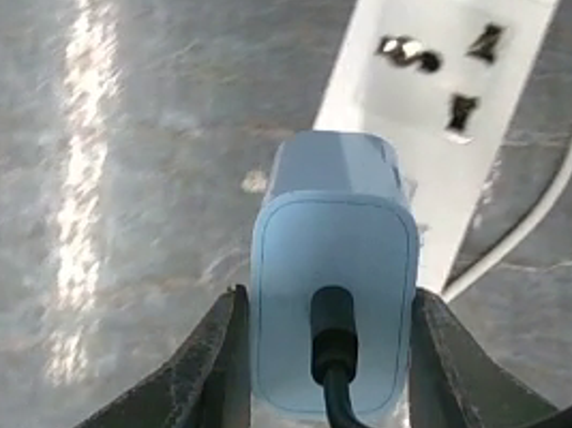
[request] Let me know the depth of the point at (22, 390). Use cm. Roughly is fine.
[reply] 28
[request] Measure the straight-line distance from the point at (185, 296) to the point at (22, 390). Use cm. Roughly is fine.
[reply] 6
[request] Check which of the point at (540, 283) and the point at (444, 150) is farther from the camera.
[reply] point at (540, 283)
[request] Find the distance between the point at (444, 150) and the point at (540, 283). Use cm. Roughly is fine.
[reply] 7
